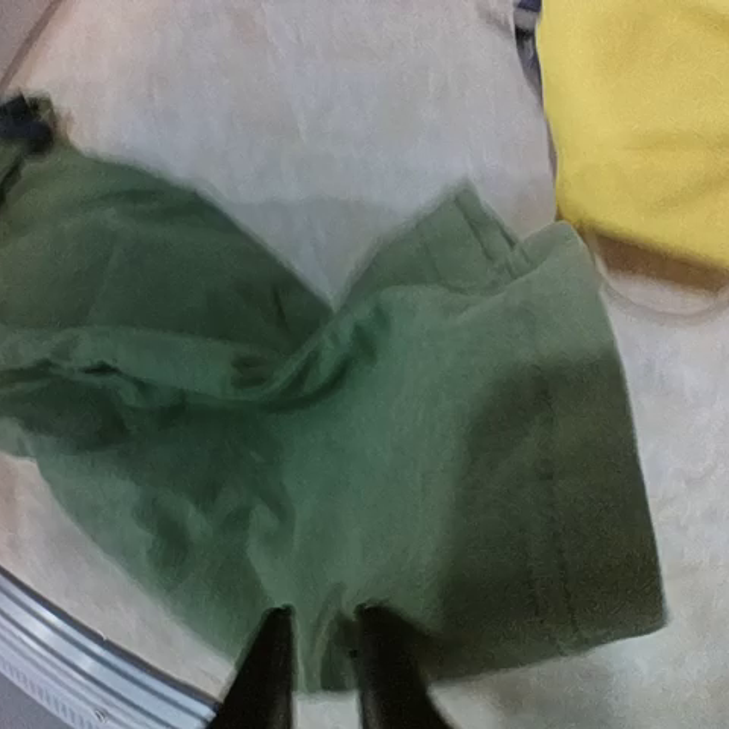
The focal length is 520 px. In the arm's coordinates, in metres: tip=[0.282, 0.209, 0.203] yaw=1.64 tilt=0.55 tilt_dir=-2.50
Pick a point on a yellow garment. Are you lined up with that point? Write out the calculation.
Yellow garment: pixel (672, 94)
Spot straight below the gripper: (435, 463)
Error right in the picture ≈ 0.126 m
Error up in the picture ≈ 0.168 m
Picture right, in the arm's axes = (cos(yaw), sin(yaw)) = (cos(1.64), sin(1.64)) = (-0.069, 0.998)
Picture up, in the arm's axes = (-sin(yaw), cos(yaw)) = (-0.998, -0.069)
Move = error right × picture right + error up × picture up = 0.126 × (-0.069, 0.998) + 0.168 × (-0.998, -0.069) = (-0.176, 0.114) m
Goal = tip + move = (0.282, 0.209) + (-0.176, 0.114) = (0.106, 0.323) m
Length of the move = √((-0.176)² + 0.114²) = 0.210 m
Lined up (within 0.02 m)? 0.210 ≥ 0.02, so no
